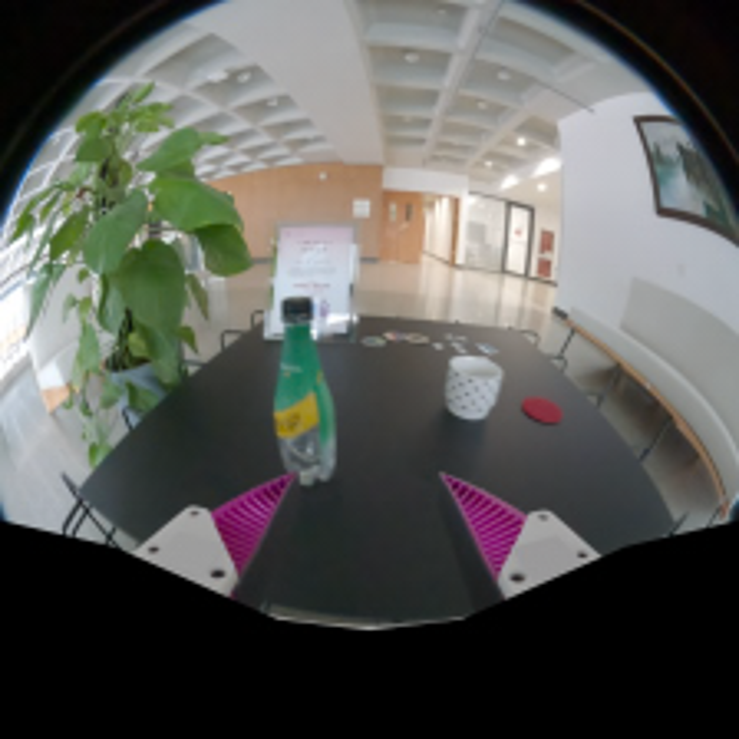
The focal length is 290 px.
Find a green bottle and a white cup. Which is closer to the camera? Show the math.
Green bottle: at (305, 404), depth ≈ 26.4 cm
White cup: at (473, 384), depth ≈ 42.0 cm
Depths: 26.4 < 42.0
Closer: green bottle
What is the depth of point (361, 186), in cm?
645.7
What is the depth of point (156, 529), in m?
0.204
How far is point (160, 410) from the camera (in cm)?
40.2
